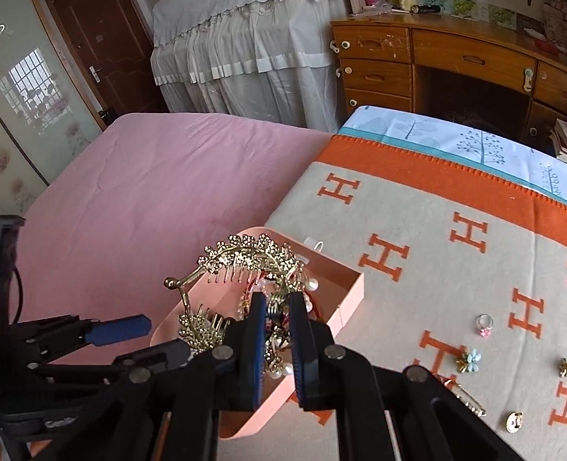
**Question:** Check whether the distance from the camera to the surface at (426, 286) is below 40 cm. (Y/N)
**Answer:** Y.

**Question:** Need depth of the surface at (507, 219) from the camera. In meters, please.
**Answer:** 0.241 m.

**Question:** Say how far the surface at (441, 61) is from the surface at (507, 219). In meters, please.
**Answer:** 0.839 m.

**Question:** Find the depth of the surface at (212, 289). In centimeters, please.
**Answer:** 26.8 cm.

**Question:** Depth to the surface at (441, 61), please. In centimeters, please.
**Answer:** 72.1 cm.

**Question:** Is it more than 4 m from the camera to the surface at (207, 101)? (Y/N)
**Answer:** N.

